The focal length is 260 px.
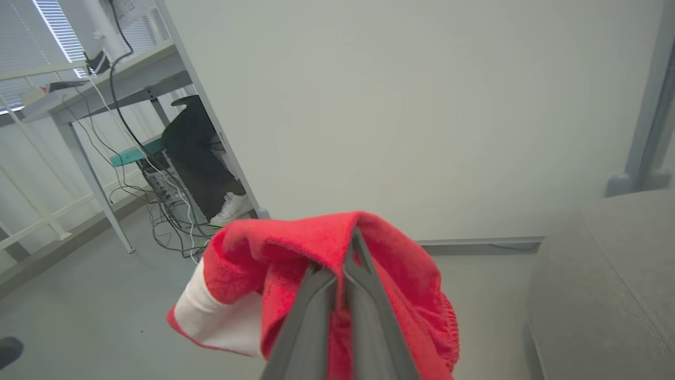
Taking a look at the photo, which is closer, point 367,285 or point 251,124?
point 367,285

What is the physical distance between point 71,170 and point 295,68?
104.99 inches

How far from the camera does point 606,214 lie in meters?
0.332

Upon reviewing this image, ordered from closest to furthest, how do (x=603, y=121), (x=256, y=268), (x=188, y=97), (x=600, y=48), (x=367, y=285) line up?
(x=367, y=285) → (x=256, y=268) → (x=600, y=48) → (x=603, y=121) → (x=188, y=97)

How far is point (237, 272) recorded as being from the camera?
0.122 m

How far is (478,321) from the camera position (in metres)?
0.616

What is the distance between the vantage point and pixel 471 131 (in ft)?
1.934

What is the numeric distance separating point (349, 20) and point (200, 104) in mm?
1142

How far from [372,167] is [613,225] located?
48.6 cm

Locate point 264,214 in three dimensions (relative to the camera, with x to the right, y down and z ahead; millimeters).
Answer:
(-254, 10, 898)

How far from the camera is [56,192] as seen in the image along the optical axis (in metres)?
2.019

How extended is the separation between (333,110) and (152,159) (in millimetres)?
1171

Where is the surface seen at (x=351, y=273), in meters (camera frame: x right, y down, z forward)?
(0.004, 0.018, 0.075)

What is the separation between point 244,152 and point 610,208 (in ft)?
2.665

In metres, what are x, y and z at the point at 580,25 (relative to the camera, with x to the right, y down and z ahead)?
(0.440, -0.339, 0.440)

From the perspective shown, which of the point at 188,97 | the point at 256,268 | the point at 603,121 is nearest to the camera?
the point at 256,268

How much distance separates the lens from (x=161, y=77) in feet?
2.735

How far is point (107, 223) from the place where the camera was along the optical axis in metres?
2.044

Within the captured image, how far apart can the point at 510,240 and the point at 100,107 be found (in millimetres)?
1496

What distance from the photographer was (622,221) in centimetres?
30.7

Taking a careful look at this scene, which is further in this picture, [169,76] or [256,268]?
[169,76]

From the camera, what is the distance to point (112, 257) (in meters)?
1.501

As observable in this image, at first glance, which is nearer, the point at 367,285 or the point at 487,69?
the point at 367,285
